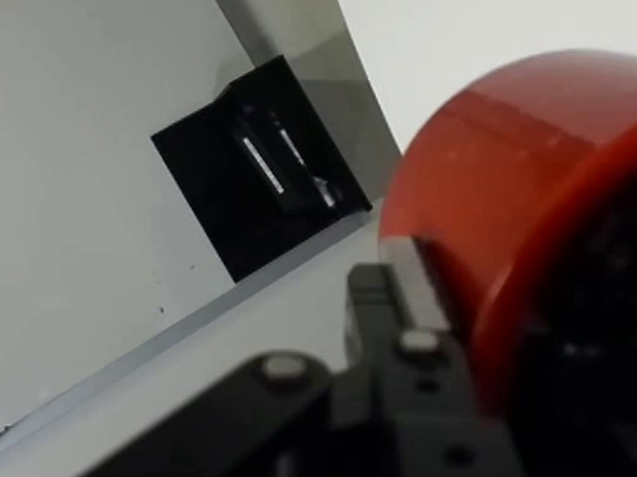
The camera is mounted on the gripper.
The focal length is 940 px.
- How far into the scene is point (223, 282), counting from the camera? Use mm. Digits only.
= 1219
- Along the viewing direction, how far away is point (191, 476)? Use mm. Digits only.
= 100
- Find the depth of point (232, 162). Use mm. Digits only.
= 1192
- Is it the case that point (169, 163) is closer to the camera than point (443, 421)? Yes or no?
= no
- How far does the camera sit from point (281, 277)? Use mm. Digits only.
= 1242
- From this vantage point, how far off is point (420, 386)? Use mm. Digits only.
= 121
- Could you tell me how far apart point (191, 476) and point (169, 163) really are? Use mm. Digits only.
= 1086
